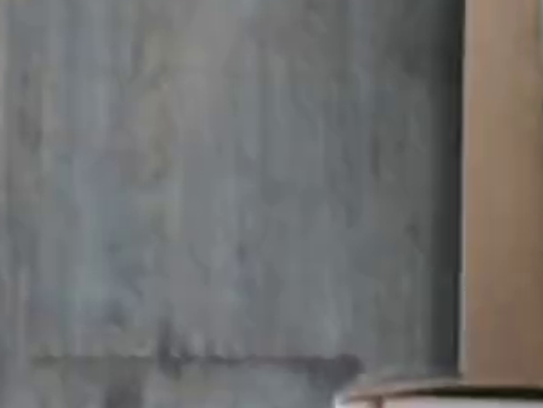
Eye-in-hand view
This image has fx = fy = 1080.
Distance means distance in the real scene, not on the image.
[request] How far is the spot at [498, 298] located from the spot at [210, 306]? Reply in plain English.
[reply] My estimate is 12.8 centimetres.
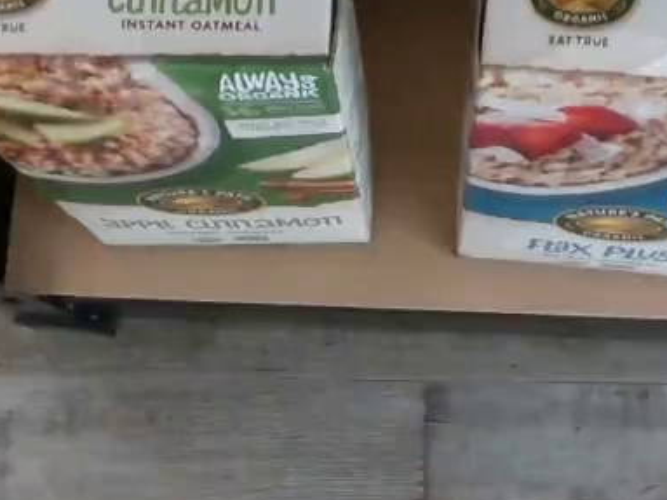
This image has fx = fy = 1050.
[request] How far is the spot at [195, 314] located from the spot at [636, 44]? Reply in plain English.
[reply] My estimate is 34.2 centimetres.
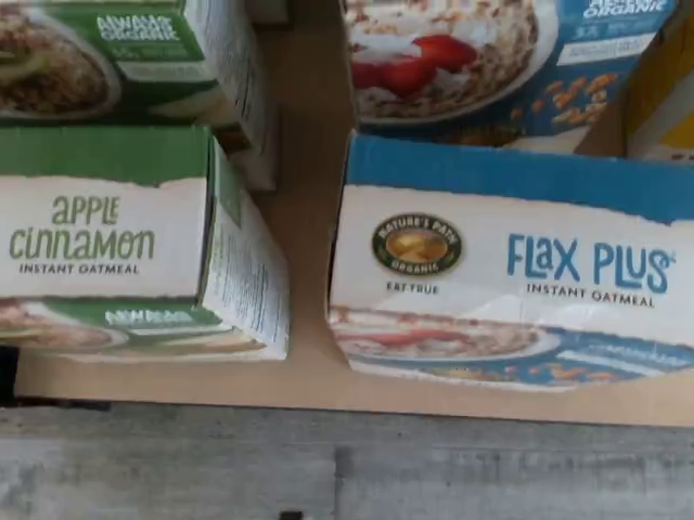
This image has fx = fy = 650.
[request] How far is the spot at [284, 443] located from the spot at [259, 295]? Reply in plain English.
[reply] My estimate is 20.7 centimetres.
